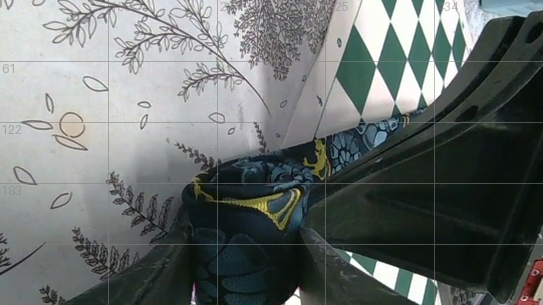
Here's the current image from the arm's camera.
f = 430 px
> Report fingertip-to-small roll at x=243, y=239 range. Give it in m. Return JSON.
{"result_m": 0.024}
